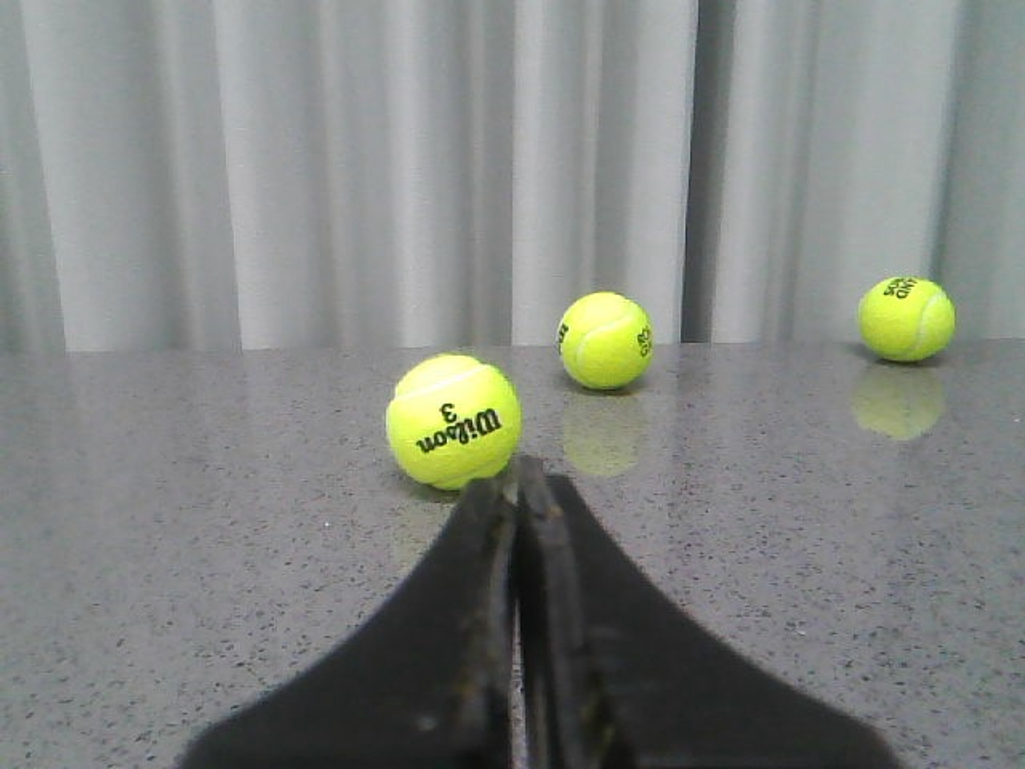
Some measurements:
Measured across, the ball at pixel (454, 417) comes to 2.6 inches.
